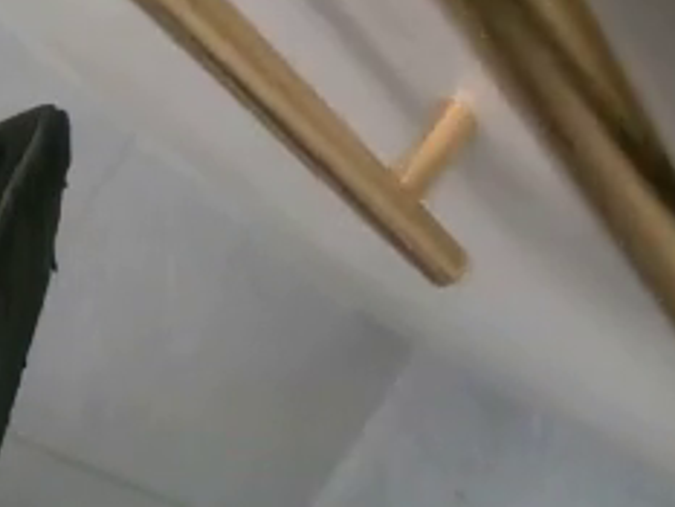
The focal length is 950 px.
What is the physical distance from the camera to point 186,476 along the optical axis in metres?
0.708

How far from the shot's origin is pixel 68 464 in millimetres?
637

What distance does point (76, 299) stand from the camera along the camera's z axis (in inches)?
22.91

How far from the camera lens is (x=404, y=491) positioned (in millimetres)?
832

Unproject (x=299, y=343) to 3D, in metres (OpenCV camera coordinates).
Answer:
(-0.028, 0.066, 0.720)

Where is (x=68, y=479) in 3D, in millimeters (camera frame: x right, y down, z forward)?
(-177, 148, 646)

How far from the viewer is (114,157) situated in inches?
22.19

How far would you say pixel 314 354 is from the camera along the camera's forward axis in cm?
73.4

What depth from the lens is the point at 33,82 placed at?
521 millimetres

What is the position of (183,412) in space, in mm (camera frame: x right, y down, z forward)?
(-105, 108, 668)

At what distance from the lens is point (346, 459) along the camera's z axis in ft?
2.641

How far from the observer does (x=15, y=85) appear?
51.5 cm
